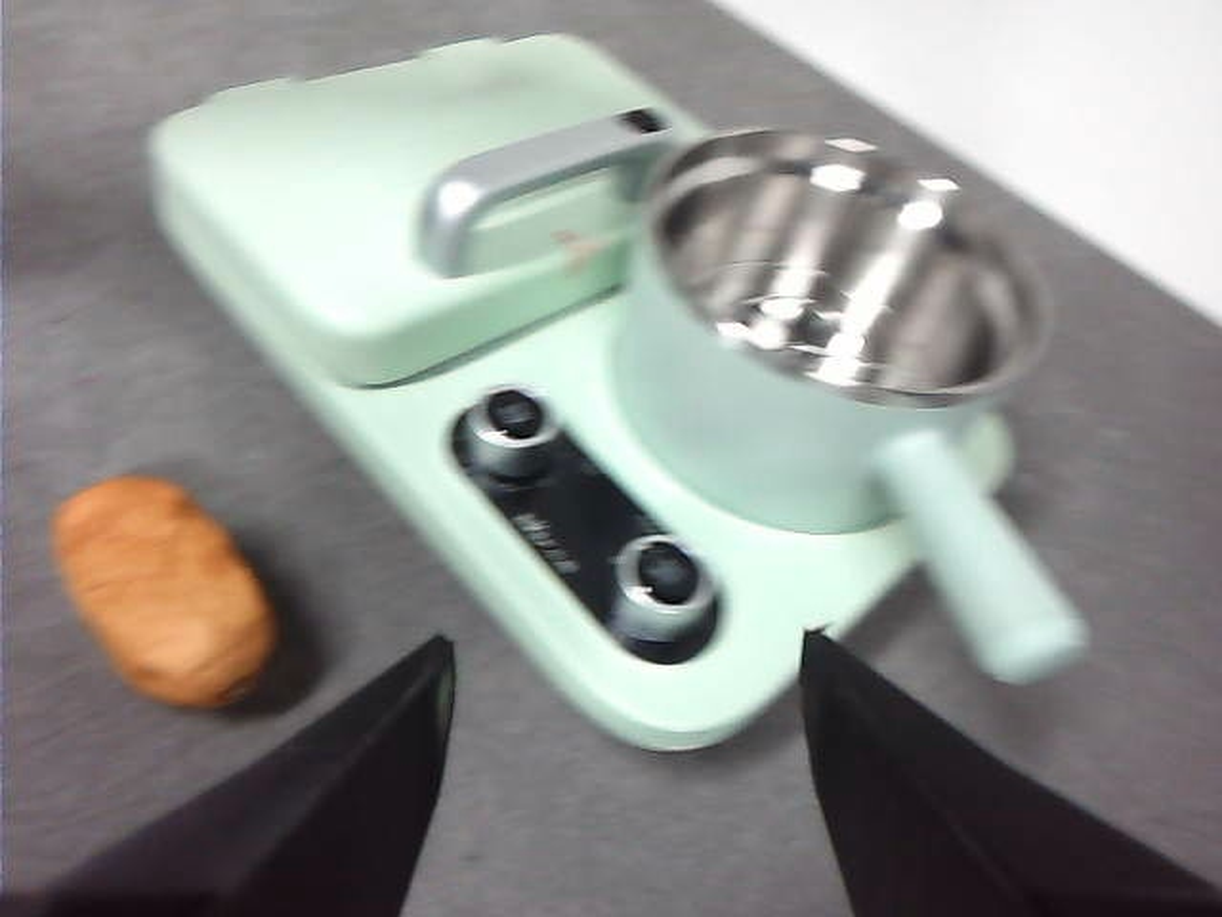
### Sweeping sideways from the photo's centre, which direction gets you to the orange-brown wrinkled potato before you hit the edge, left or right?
Left

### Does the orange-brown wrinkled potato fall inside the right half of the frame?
No

